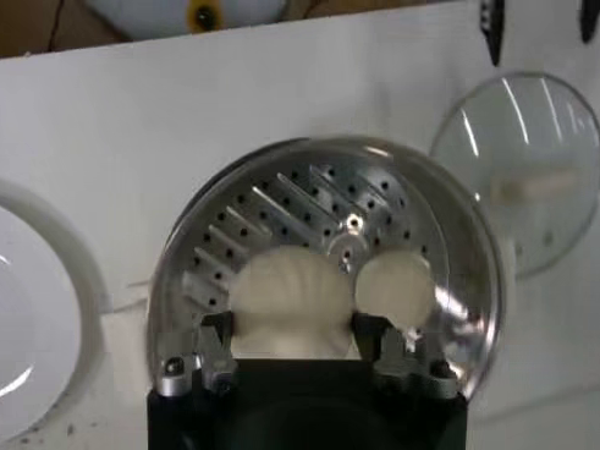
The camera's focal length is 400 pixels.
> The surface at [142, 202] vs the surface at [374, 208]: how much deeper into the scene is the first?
83 mm
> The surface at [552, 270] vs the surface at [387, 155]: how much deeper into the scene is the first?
285 mm
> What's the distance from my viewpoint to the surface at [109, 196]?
459 mm
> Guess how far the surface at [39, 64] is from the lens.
421 mm
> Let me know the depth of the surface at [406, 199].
386 mm
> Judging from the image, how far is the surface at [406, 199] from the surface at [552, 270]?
377 mm
